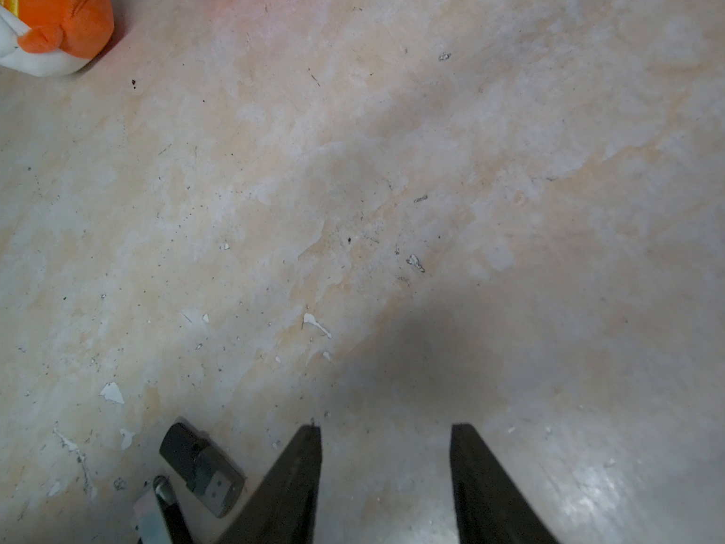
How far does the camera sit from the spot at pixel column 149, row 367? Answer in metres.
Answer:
Its depth is about 0.204 metres.
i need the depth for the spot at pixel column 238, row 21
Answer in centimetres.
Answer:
About 23.9 centimetres from the camera.
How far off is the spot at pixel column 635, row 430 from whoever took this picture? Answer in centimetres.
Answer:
That's 13.2 centimetres.
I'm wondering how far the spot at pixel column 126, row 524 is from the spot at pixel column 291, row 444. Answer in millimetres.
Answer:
The distance is about 184 millimetres.
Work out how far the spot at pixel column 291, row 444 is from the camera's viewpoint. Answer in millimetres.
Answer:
Approximately 85 millimetres.
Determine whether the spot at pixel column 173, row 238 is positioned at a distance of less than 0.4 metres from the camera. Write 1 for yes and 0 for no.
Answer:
1
